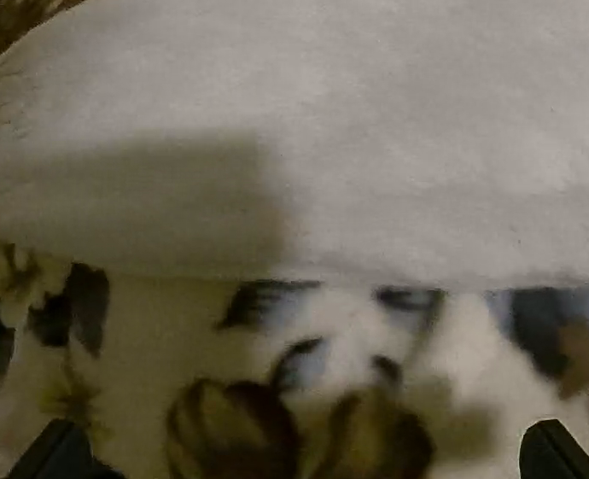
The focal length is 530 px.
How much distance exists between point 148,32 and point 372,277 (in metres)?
0.12

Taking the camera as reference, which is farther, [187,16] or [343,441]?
[187,16]

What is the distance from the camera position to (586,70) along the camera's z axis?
0.449 feet

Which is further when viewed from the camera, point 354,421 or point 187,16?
point 187,16

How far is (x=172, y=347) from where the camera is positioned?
16.3cm

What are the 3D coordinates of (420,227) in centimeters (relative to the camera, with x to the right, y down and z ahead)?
(3.3, -0.3, 13.6)

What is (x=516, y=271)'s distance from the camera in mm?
133

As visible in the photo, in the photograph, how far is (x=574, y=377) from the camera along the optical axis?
127 millimetres

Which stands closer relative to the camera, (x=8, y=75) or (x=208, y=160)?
(x=208, y=160)

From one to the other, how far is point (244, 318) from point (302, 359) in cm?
2.2

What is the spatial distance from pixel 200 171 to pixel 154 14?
0.07m

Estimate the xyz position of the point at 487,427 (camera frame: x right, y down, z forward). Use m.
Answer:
(0.053, 0.051, 0.130)

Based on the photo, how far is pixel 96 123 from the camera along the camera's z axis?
16.8 centimetres

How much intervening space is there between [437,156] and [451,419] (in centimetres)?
7.3

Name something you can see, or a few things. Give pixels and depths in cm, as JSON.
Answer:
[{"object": "white garment", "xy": [384, 101], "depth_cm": 14.5}]

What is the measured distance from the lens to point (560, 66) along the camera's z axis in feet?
0.46

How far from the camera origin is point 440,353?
0.14 m

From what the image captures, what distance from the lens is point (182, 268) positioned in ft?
0.53
